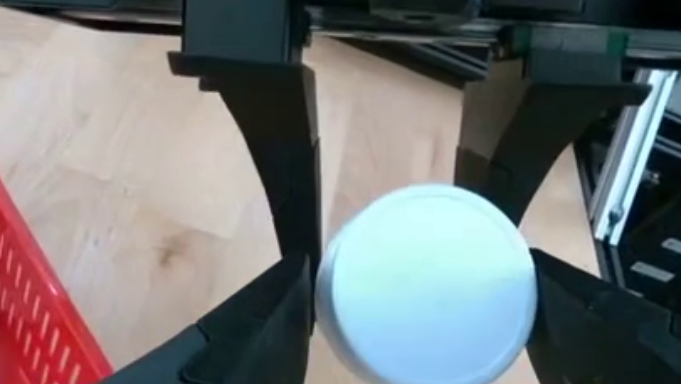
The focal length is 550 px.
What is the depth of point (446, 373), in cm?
9.3
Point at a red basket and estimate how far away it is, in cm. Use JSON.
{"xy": [39, 354], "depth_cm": 19.4}
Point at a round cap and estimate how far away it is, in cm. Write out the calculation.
Location: (427, 283)
Opposite edges: (316, 290), (535, 290)
Size in the image = 535 − 316 = 219 px
Physical size ≈ 3.9 cm
Distance from the camera = focal length × physical size ÷ size in the image = 550 × 3.9 ÷ 219 = 9.8 cm
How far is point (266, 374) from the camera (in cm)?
7.4
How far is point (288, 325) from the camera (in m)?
0.09
